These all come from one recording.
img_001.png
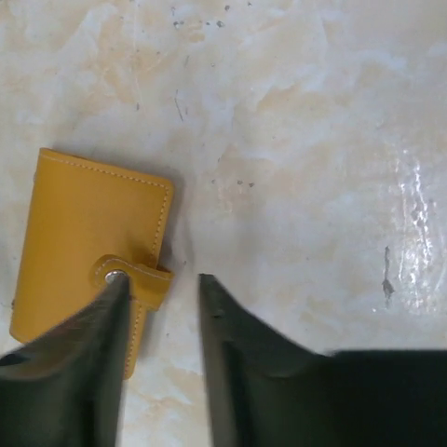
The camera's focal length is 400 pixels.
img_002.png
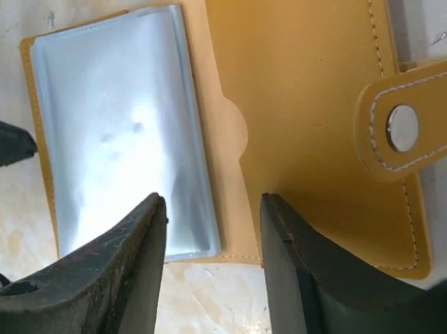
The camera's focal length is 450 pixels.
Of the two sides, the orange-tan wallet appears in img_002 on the right.
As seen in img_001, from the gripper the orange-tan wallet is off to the left.
